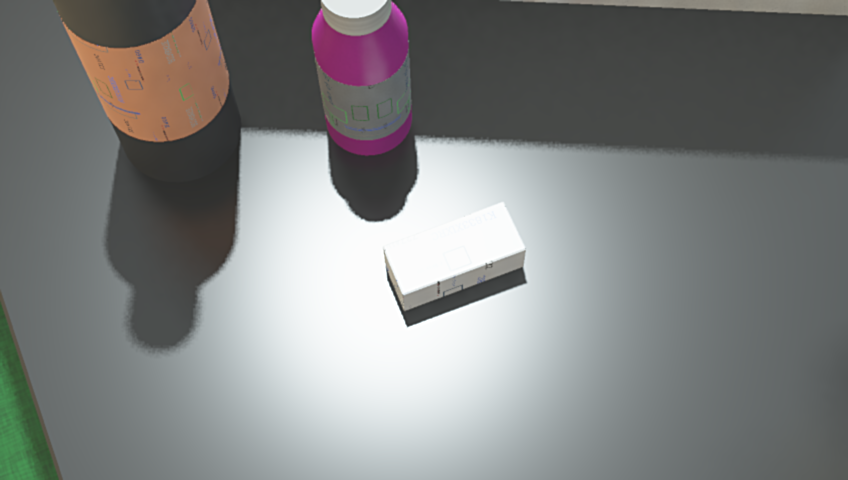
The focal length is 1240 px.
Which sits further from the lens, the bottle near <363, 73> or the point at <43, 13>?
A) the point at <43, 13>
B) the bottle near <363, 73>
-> A
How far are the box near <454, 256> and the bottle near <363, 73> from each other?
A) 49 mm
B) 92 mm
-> B
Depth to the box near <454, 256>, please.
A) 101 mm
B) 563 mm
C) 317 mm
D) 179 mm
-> B
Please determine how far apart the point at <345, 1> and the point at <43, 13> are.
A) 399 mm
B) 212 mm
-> B
